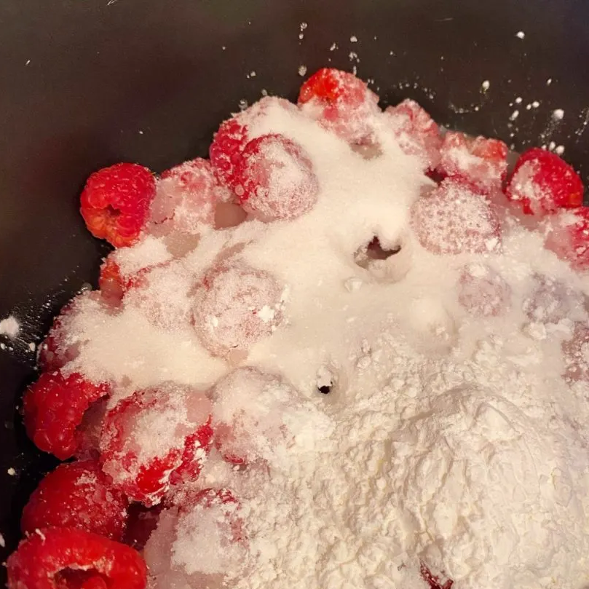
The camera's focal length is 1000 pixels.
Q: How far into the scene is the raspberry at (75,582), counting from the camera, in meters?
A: 0.156 meters
